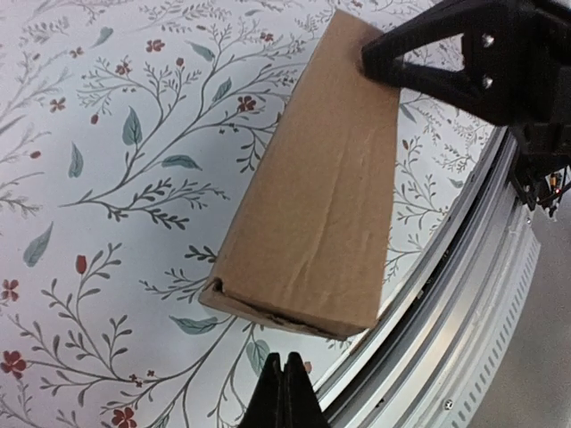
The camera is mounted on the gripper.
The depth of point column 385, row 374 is 20 cm.
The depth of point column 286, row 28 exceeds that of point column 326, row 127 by 15 cm.
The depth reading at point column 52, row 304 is 14 cm.
